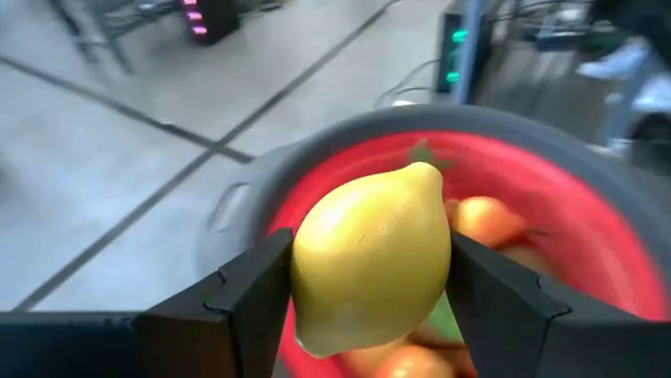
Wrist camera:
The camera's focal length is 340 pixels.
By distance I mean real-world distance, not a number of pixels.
Measure the spot at [154, 58] to the spot at [275, 153], straight line.
11 feet

Please report the distance between the lens and the spot at [72, 266].
5 feet

Are the camera and the spot at [198, 53] more than 5 feet apart? Write 1 for yes and 0 for no.
1

From the camera, how far is the spot at [240, 45]?
10 feet

